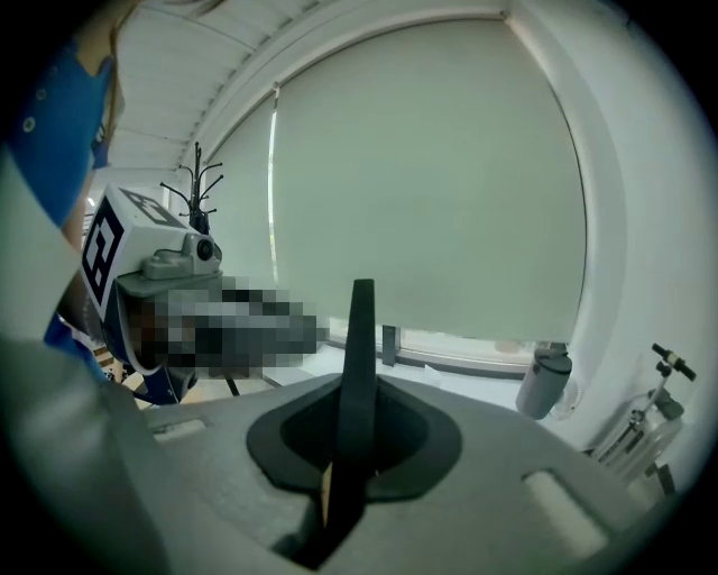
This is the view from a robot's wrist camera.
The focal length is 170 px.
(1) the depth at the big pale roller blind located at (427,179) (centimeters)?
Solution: Maybe 62.8 cm.
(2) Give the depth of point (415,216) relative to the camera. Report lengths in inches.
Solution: That's 27.2 in.
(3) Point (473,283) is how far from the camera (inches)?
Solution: 25.1 in or so.
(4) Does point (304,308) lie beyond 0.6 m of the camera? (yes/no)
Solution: Yes
